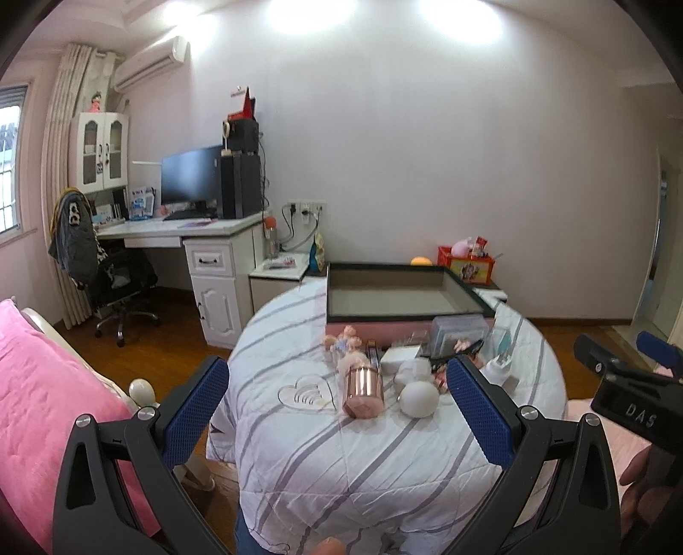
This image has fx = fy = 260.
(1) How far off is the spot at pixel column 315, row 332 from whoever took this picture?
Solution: 0.42 m
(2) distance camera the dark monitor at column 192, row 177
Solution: 1.47 m
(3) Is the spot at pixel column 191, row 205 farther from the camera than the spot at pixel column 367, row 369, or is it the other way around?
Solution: the spot at pixel column 191, row 205
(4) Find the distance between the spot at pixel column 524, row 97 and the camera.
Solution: 1.11 m
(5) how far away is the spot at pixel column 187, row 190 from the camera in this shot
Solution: 1.50 m
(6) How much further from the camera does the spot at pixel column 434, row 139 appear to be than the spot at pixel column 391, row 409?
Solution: 1.09 m
